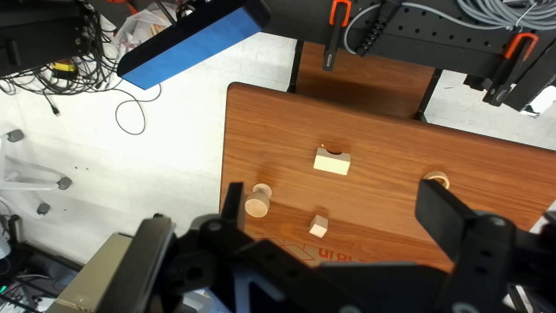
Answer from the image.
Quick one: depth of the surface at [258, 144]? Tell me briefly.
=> I'd estimate 624 mm.
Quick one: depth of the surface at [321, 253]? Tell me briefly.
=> I'd estimate 739 mm.
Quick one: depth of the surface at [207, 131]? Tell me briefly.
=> I'd estimate 1573 mm.
